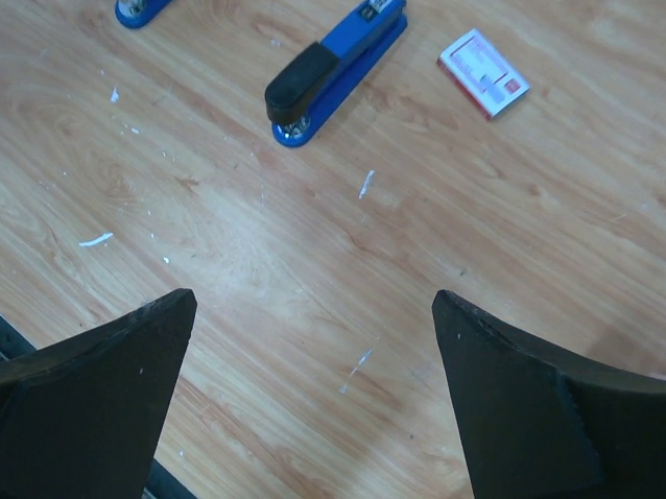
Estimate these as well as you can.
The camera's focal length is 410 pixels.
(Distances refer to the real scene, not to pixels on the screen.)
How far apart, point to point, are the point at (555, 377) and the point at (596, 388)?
Approximately 0.011 metres.
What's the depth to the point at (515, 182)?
Looks like 0.331 metres.
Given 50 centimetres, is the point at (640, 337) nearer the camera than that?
Yes.
